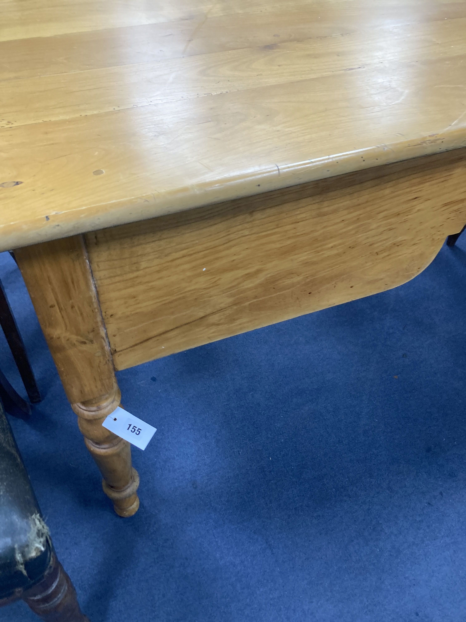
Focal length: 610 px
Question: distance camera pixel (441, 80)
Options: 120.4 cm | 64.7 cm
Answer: 120.4 cm

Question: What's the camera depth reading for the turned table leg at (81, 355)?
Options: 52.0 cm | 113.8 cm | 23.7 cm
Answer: 113.8 cm

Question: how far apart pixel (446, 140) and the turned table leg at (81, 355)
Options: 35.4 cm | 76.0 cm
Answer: 76.0 cm

